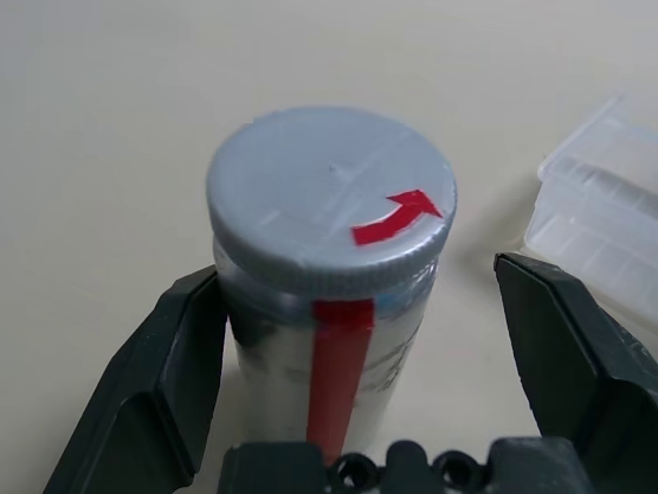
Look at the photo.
Query: Depth estimate for the spot at (639, 466), please. In inches, please.
Result: Depth: 2.8 in.
Query: Depth estimate for the spot at (45, 277), please. In inches, please.
Result: Depth: 8.2 in.
Query: Depth estimate for the spot at (251, 231), please. In inches, please.
Result: Depth: 3.1 in.
Query: Depth estimate for the grey cap at pixel (330, 198), please. In inches, please.
Result: Depth: 3.3 in.
Query: Depth estimate for the spot at (236, 104), please. In inches, please.
Result: Depth: 12.2 in.
Query: Depth estimate for the spot at (323, 309), please. In inches, please.
Result: Depth: 3.1 in.
Query: Tell me the distance between the camera and the spot at (420, 192). In inches, please.
Result: Looks like 3.3 in.
Query: I'd like the distance from the camera to the spot at (27, 197). In inches, please.
Result: Close to 9.5 in.
